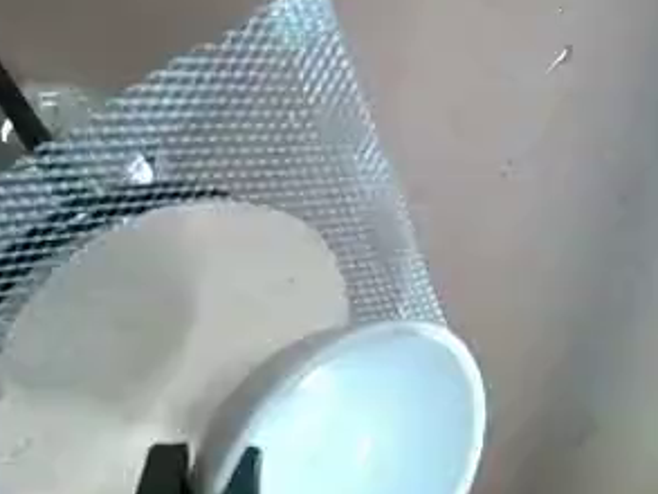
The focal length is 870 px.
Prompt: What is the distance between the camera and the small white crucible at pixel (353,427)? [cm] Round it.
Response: 17 centimetres or so.

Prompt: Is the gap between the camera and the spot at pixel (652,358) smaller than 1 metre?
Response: yes

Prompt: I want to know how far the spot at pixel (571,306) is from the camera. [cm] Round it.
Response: 49 centimetres or so.

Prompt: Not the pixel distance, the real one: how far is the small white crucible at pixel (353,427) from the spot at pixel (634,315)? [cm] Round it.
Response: Roughly 41 centimetres.

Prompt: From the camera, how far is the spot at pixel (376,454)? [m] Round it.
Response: Around 0.17 metres.

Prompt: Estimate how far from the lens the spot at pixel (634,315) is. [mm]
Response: Looks like 538 millimetres.

